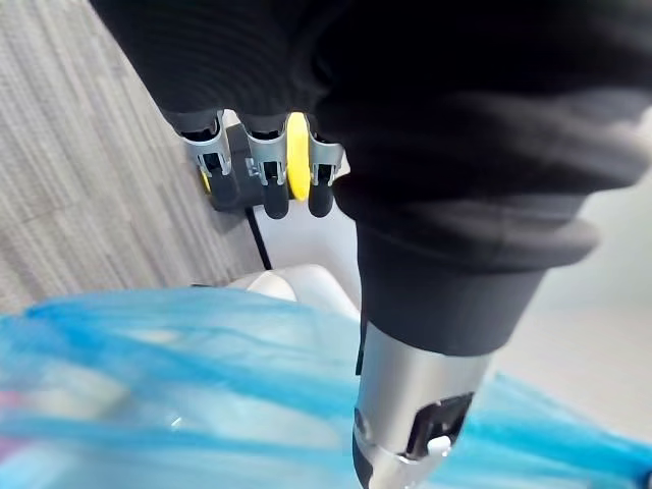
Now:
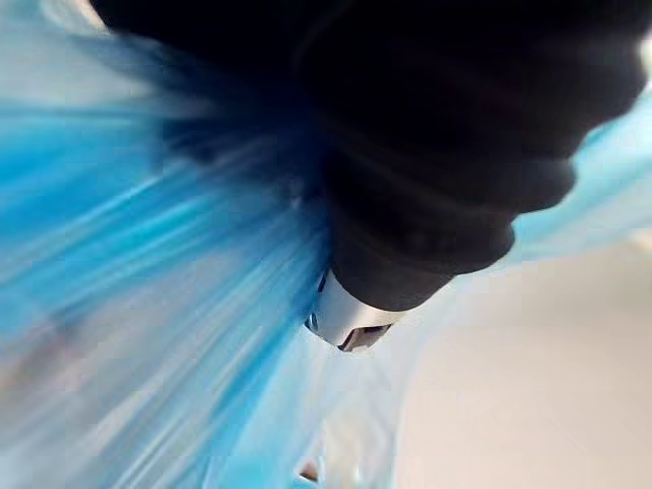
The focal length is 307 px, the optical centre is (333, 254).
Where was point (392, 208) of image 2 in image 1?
on the gripper
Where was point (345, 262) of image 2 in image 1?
on the gripper
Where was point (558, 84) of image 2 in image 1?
on the gripper
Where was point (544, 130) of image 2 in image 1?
on the gripper
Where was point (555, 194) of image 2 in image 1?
on the gripper
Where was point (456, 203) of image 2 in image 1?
on the gripper
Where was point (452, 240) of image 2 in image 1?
on the gripper
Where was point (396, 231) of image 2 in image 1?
on the gripper
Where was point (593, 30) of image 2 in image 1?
on the gripper
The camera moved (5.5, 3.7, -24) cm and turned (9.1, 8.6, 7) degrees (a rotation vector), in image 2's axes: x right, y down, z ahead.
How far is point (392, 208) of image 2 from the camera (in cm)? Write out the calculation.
Same point in image 1: it moves with the camera, so can't triangulate
Depth by eye ≈ 6.7 cm
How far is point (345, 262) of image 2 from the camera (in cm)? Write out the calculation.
Same point in image 1: it moves with the camera, so can't triangulate
Depth by eye ≈ 9.0 cm
